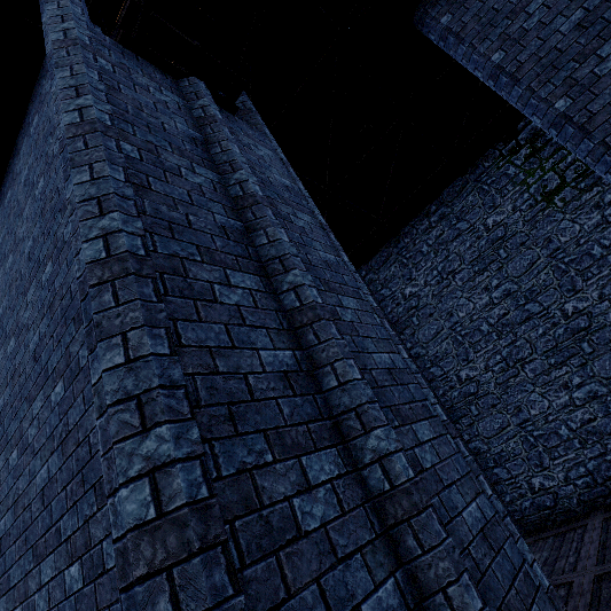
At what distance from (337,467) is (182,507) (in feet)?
3.53

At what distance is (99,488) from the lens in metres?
2.60

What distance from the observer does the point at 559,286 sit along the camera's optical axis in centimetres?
1041

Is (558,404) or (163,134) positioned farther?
(558,404)

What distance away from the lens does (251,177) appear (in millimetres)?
4045

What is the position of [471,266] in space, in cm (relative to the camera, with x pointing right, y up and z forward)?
(545, 128, 1205)

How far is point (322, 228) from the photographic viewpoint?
5083mm

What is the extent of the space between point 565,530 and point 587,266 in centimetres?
672

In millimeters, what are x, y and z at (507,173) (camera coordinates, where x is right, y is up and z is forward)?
(6409, 4187, 11656)

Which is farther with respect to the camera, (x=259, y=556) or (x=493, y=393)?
(x=493, y=393)

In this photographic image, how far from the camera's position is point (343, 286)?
14.0 ft

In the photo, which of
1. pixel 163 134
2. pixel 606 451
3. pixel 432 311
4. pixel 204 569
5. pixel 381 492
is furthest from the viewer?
pixel 432 311

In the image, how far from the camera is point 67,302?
3538 millimetres

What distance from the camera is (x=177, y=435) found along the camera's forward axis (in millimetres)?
1746

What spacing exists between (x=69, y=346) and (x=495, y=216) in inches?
480

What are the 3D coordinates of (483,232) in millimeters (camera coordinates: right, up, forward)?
(5773, 2383, 11932)

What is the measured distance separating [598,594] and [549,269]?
779 centimetres

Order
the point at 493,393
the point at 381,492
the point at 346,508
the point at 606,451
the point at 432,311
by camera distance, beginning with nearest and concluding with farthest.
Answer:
the point at 346,508
the point at 381,492
the point at 606,451
the point at 493,393
the point at 432,311

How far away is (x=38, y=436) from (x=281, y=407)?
2882mm

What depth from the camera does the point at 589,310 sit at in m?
9.91

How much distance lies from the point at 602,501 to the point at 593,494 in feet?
0.70

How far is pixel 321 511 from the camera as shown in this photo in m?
2.04

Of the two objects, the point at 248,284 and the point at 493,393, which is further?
the point at 493,393
